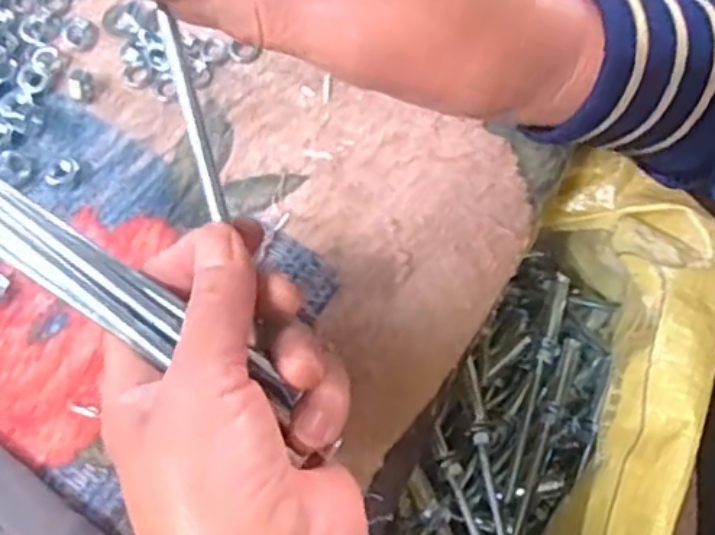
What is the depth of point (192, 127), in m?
0.26
